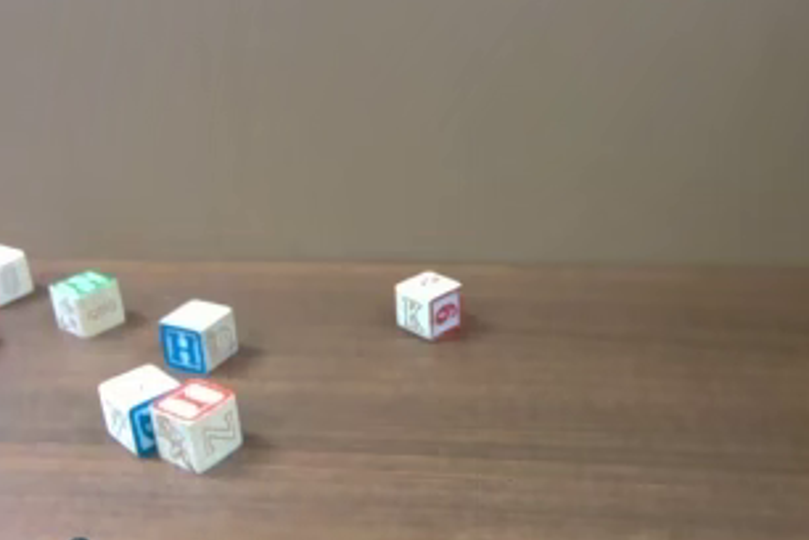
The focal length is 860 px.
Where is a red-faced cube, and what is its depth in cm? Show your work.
Position in the image: (426, 295)
Opposite edges: (429, 271), (429, 337)
Span in the image = 337 - 271 = 66 px
True span ~ 4.1 cm
Distance from the camera = focal length * true span / span in the image = 860 * 4.1 / 66 = 53.4 cm
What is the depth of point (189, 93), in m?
0.599
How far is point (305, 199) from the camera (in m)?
0.631
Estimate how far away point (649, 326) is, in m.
0.551
